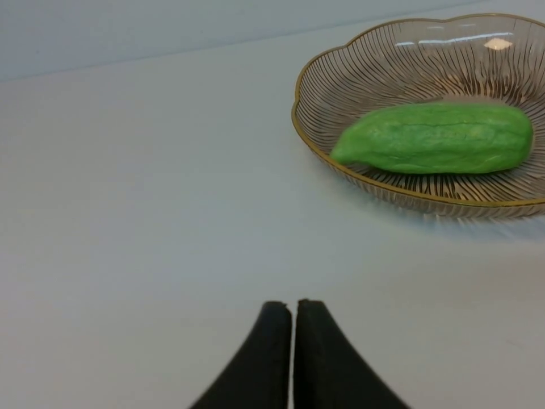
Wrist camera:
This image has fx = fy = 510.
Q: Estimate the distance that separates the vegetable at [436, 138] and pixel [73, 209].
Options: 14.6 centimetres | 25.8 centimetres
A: 25.8 centimetres
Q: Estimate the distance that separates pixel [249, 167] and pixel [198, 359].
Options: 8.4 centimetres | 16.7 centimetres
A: 16.7 centimetres
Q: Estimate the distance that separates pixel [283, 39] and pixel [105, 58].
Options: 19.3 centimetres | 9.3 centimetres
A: 19.3 centimetres
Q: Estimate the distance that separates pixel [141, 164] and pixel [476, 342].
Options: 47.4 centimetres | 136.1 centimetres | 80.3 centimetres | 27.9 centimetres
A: 27.9 centimetres
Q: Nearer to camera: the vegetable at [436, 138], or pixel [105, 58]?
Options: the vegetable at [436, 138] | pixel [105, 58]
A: the vegetable at [436, 138]
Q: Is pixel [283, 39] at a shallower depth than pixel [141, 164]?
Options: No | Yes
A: No
